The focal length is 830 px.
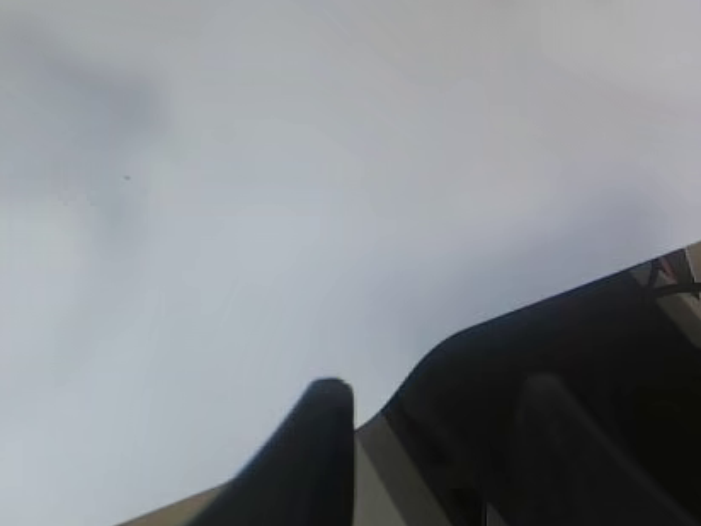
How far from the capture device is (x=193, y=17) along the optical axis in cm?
32.5

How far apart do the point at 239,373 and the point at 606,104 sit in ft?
0.631

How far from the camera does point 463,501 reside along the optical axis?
2.459 feet

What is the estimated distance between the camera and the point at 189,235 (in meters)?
0.339

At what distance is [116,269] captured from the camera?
0.338 metres

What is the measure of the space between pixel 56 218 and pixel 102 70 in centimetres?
5.9

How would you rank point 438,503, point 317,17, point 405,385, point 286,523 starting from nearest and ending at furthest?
point 286,523 → point 317,17 → point 405,385 → point 438,503

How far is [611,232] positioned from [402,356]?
10.7 cm

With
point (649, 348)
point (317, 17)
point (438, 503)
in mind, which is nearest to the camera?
point (317, 17)

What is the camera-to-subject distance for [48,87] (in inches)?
12.74

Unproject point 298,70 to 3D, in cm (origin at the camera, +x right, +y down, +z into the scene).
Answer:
(-2.1, -7.7, 33.3)

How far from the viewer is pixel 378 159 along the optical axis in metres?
0.343

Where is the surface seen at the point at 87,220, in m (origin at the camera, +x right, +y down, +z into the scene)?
(-0.101, -0.017, 0.334)

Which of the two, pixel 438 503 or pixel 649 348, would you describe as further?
pixel 438 503

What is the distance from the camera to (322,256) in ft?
1.139

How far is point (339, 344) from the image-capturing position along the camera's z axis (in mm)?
355

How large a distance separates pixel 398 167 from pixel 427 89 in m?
0.034

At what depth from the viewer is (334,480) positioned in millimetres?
101

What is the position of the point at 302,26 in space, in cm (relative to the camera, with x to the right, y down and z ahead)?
(-1.9, -9.4, 33.0)

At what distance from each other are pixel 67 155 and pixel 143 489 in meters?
0.137

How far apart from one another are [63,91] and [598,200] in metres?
0.221

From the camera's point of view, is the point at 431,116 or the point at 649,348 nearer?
the point at 431,116

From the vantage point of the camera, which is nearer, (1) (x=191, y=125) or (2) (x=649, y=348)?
(1) (x=191, y=125)
